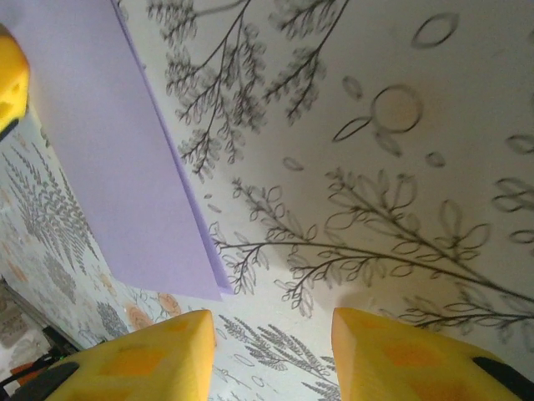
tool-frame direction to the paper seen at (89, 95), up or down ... up
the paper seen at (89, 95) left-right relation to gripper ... left
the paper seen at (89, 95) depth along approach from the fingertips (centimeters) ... 6.1
